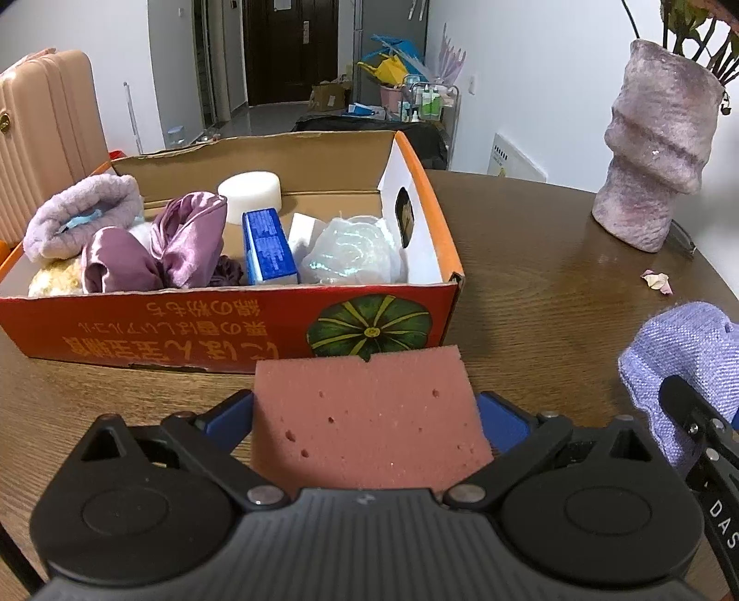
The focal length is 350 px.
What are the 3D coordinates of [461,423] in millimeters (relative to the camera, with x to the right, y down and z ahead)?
(39, 47, 135)

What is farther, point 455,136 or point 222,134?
point 222,134

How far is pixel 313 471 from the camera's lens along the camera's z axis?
119mm

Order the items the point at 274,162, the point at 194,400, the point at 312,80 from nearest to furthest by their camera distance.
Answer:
the point at 194,400 → the point at 274,162 → the point at 312,80

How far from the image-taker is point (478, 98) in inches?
50.17

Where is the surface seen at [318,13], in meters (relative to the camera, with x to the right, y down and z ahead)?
(-0.594, -3.552, 2.982)

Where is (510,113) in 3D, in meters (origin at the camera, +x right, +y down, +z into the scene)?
(0.509, -0.695, 1.015)

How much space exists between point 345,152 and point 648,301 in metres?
0.327

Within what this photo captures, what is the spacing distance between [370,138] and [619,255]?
0.948 ft

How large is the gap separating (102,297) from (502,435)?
0.187 m

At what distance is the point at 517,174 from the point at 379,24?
1967mm

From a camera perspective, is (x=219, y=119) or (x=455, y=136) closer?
(x=455, y=136)

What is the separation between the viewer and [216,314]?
145 mm

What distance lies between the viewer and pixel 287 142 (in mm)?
298

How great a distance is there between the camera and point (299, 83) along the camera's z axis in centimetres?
365.9

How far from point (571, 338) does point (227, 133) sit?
3562 mm

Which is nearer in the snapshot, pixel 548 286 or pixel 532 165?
pixel 548 286

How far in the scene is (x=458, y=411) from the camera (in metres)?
0.138

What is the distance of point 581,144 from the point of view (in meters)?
0.666

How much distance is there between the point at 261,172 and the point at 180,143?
2.649 m

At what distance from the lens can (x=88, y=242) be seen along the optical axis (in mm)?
137

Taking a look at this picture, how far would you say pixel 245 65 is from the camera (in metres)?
3.357

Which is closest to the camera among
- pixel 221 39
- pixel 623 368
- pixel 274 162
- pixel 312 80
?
pixel 623 368
